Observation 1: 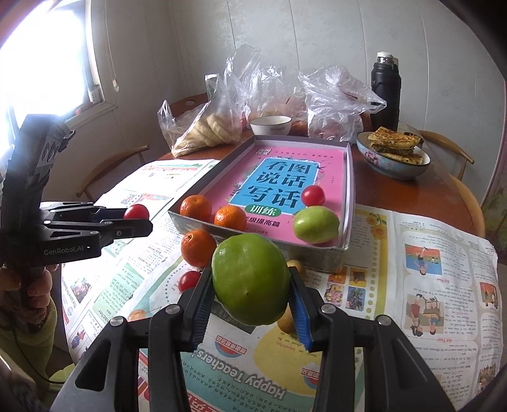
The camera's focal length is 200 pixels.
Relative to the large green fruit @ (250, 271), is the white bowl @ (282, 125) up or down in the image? up
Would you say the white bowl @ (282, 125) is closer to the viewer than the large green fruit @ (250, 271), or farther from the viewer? farther
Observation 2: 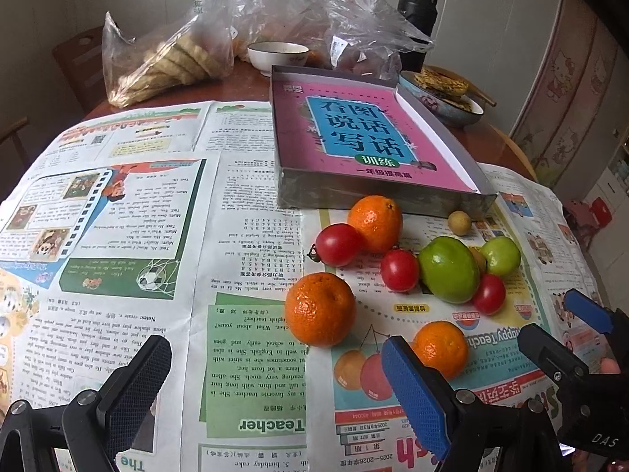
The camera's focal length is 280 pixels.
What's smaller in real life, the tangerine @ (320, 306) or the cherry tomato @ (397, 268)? the cherry tomato
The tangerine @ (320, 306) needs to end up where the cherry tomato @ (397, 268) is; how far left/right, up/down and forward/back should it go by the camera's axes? 5.9 centimeters to the right / 1.9 centimeters up / 3.5 centimeters forward
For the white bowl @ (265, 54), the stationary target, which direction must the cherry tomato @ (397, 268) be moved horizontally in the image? left
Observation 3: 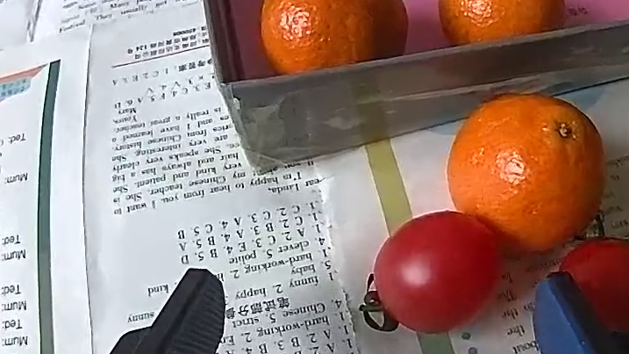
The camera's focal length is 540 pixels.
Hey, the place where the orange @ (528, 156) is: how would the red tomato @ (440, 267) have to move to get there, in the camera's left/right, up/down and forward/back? 2.1 centimeters to the right / 2.5 centimeters up / 0.3 centimeters forward
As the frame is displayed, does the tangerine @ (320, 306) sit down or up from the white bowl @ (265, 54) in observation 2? down
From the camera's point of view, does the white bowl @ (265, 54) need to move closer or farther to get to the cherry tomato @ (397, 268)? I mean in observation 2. closer
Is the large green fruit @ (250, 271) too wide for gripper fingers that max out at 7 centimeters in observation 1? no
